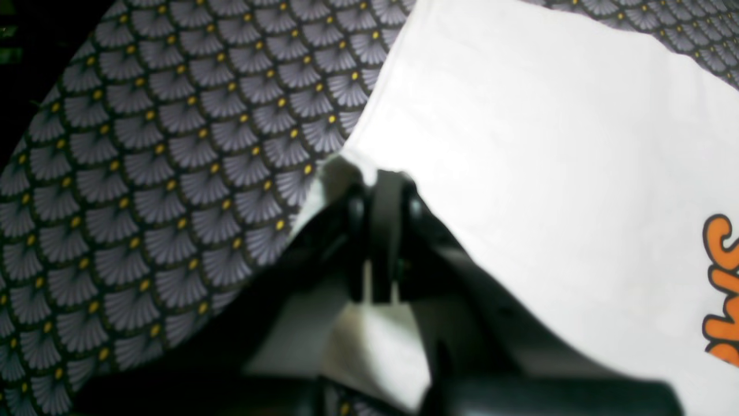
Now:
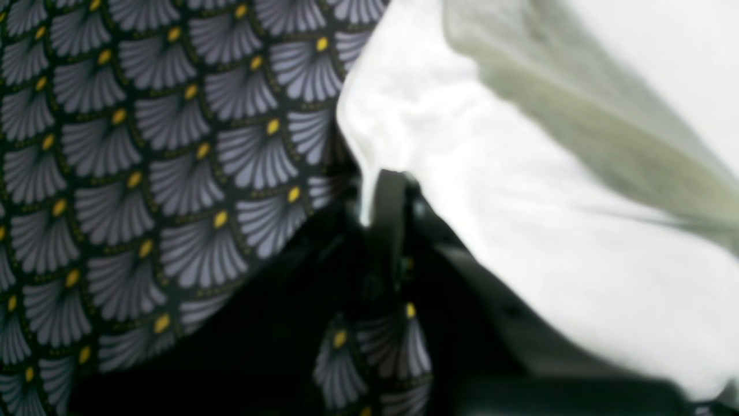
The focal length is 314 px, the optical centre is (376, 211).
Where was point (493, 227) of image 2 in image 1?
[393, 349]
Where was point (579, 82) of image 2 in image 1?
hidden
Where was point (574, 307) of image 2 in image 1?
hidden
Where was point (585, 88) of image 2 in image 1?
hidden
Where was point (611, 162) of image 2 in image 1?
hidden
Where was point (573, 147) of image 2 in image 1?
hidden
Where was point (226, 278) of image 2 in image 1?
hidden
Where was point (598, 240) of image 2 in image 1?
hidden
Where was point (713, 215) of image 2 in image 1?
hidden
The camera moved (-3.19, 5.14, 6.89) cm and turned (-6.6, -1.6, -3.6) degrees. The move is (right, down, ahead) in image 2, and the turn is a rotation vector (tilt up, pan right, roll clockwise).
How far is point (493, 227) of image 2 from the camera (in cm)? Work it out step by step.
Match in image 1: (393, 349)
Lens distortion: small
Corrected for the turn = (393, 349) rotated by (6.6, 1.6, 3.6) degrees = (394, 309)
Shift in x = 394 - 493 = -99 px
Pixels from centre = 394 - 376 = 18 px
Depth = (focal length * move right - pixels from centre * move ahead) / shift = (314 * (-3.19) - 18 * 6.89) / (-99) = (-1001.66 - 124.02) / (-99) = -1125.68 / (-99) = 11.4 cm
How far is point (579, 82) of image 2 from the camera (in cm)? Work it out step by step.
Match in image 1: hidden, so can't triangulate
Depth by eye ≈ 12.2 cm
